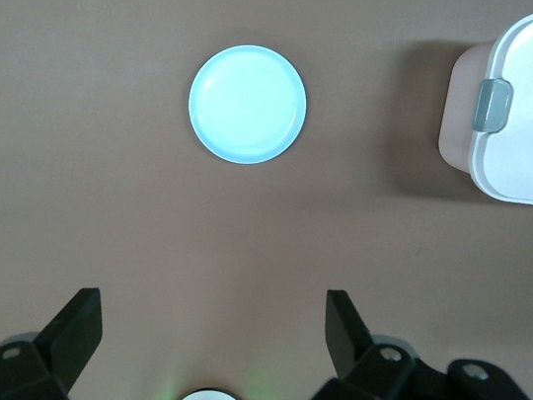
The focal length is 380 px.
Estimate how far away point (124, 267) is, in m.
0.670
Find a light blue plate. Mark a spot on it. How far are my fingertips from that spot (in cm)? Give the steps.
Where the fingertips would meet: pixel (213, 312), depth ~ 16.4 cm
Light blue plate: pixel (248, 104), depth ~ 61.3 cm
Ahead = object depth - fingertip depth = 61.3 - 16.4 = 44.9 cm
Right of the fingertips ~ 2.8 cm
Down from the fingertips ~ -16.3 cm
Distance = sqrt(ahead**2 + right**2 + down**2) = sqrt(44.9**2 + 2.8**2 + (-16.3)**2) = 47.8 cm
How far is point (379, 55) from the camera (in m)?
0.606
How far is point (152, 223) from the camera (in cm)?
65.6
